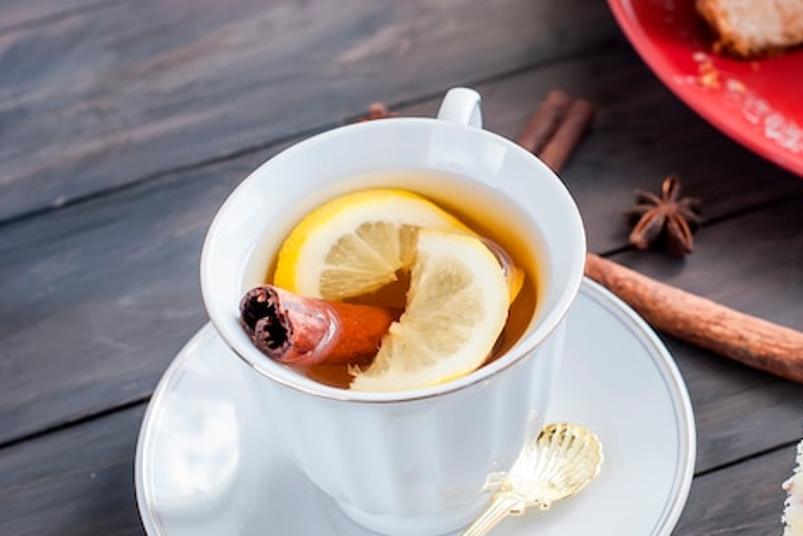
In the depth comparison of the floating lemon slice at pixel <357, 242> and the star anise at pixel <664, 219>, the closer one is the floating lemon slice.
